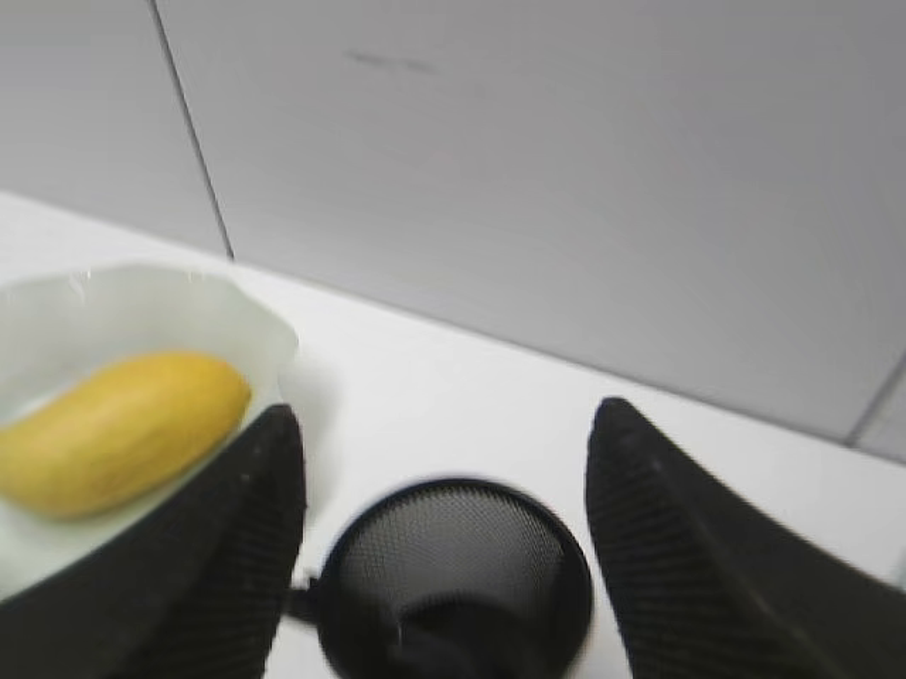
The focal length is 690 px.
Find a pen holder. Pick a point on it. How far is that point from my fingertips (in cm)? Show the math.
Where the fingertips would meet: at (449, 459), depth ≈ 12.1 cm
Pen holder: at (453, 573), depth ≈ 22.5 cm
Forward = object depth - fingertip depth = 22.5 - 12.1 = 10.4 cm
Right of the fingertips ≈ 0.0 cm
Down from the fingertips ≈ 5.9 cm
Distance = sqrt(forward^2 + right^2 + down^2) = sqrt(10.4^2 + 0.0^2 + 5.9^2) = 12.0 cm
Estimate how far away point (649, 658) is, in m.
0.09
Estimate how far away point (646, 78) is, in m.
0.27
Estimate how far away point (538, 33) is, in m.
0.28
